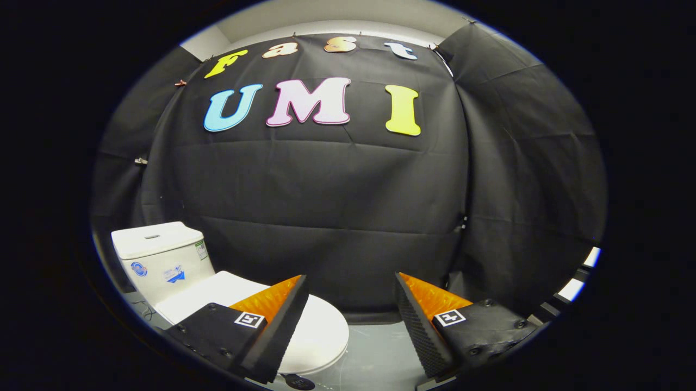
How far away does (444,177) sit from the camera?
714 millimetres

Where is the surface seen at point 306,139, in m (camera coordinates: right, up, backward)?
(-0.185, 0.292, -0.664)

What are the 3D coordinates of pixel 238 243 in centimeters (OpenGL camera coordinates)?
(-49.7, -20.2, -64.4)

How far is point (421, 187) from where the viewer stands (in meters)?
0.71

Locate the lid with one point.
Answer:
(321, 330)

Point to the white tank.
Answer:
(163, 255)

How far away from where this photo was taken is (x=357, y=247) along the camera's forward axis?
27.40 inches

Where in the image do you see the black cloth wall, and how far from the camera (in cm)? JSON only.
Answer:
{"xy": [326, 206], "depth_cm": 68.1}

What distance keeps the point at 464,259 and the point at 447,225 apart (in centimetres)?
21.7

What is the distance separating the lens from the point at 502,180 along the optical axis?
51.6cm

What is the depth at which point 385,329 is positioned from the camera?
65.0 cm

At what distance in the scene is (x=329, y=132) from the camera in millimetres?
670

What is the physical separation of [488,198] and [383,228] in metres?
0.48

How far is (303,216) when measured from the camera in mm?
673

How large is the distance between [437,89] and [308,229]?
1.03 metres

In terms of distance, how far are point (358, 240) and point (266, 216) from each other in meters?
0.38

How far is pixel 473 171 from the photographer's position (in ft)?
2.22
